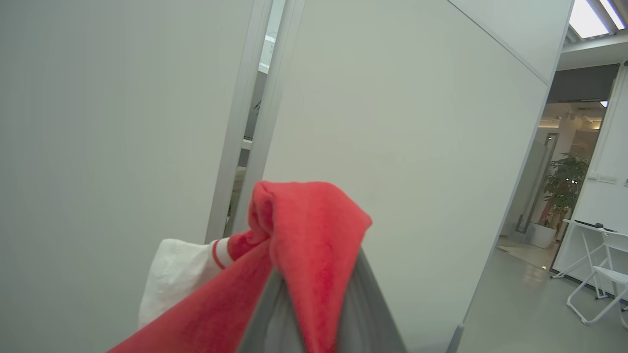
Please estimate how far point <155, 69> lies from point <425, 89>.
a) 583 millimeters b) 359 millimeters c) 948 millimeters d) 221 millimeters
a
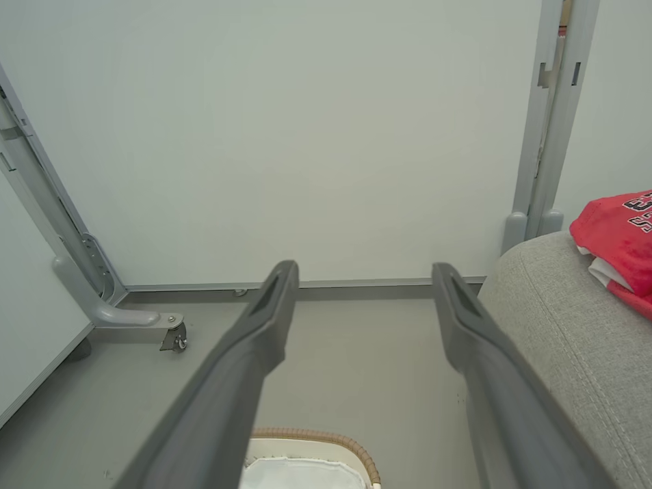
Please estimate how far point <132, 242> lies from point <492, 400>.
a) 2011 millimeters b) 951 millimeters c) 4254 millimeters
b
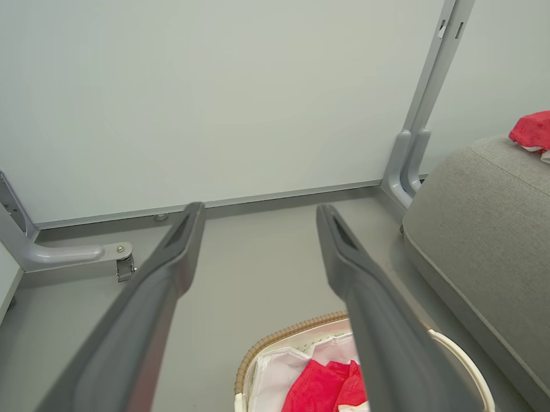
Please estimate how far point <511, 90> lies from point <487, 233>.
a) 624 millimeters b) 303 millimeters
a
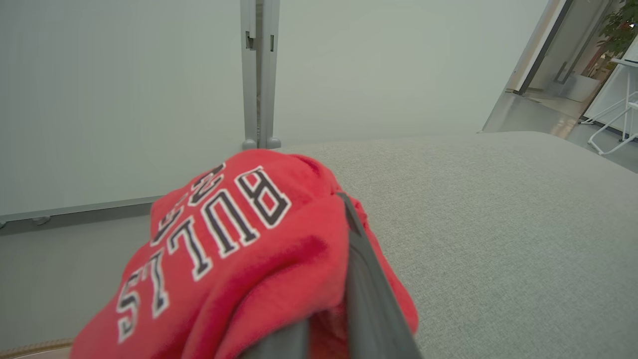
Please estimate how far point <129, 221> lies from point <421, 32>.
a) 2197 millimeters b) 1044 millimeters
b
